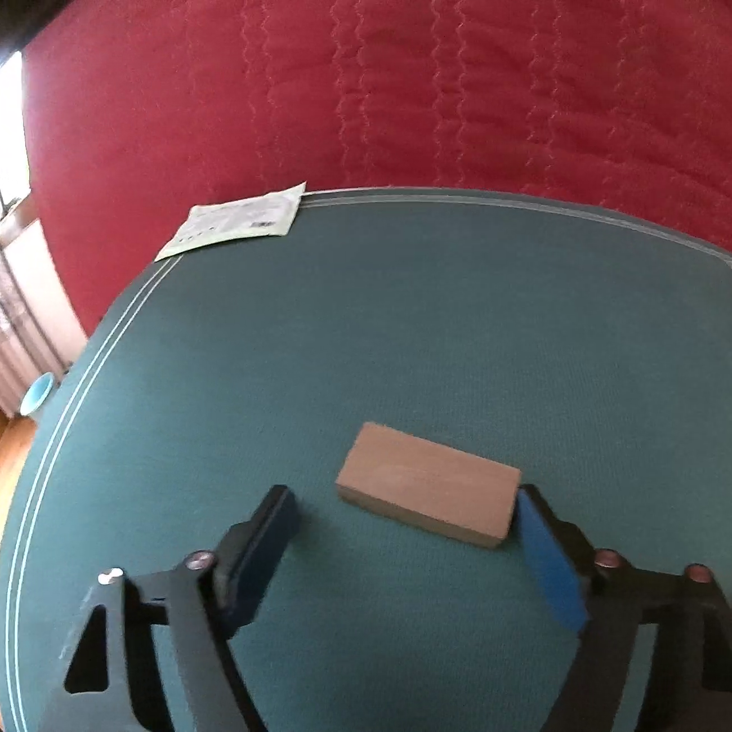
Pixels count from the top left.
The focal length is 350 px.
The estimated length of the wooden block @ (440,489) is 2 inches.
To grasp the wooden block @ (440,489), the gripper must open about 1 inch.
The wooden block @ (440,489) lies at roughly 4 inches from the camera.
